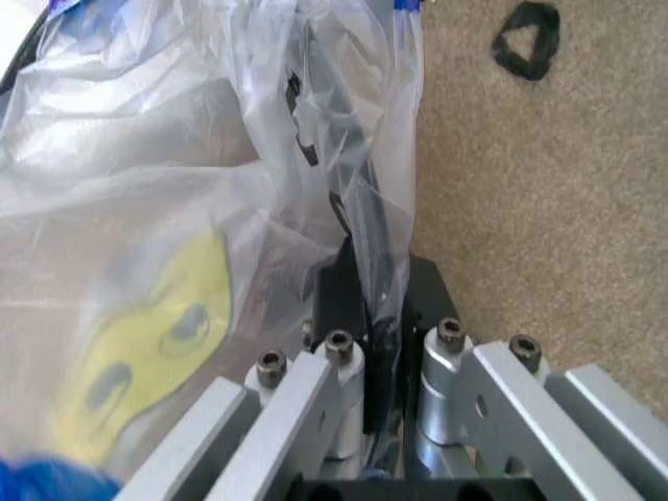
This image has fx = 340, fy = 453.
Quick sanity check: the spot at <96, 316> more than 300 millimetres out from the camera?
no

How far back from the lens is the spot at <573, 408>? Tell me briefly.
About 71 millimetres from the camera.

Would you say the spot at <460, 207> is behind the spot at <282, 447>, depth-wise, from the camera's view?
yes

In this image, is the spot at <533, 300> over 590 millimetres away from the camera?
no

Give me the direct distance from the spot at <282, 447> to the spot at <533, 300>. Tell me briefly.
Looks like 324 millimetres.

